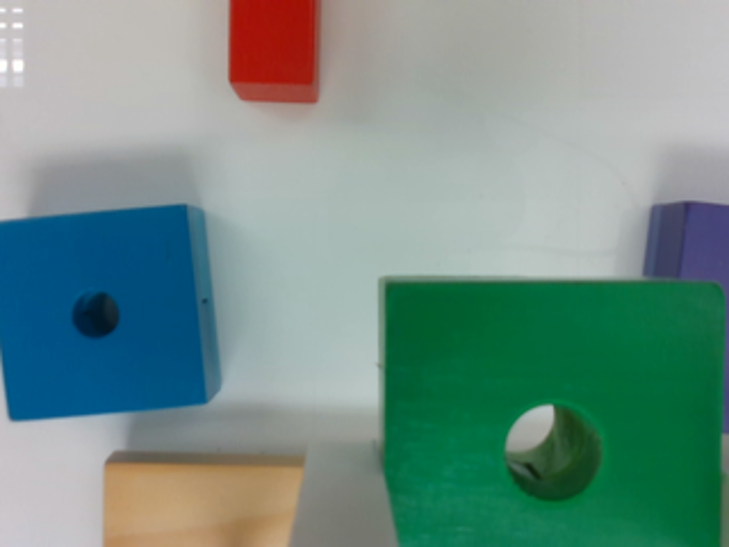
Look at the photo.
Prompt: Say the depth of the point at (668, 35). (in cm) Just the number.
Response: 26.8

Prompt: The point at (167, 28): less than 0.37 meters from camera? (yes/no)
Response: Yes

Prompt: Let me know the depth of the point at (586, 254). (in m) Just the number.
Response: 0.272

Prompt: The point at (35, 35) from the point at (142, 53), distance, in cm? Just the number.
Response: 4.0

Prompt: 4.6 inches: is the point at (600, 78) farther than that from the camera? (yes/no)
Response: Yes

